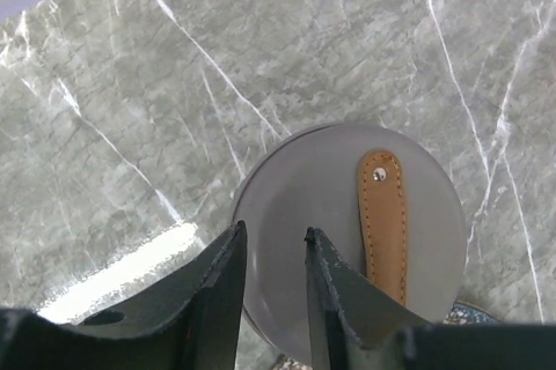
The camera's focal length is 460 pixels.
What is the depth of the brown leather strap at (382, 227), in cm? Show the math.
True size ≈ 1.8 cm
Edge pixels: (362, 229), (407, 226)
Size in the image = √((407 − 362)² + (229 − 226)²) = 45 px
Distance from the camera = focal length × true size / size in the image = 460 × 1.8 / 45 = 18.4 cm
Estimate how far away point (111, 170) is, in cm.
33.6
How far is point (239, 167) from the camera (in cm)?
35.1
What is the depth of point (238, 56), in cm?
35.6
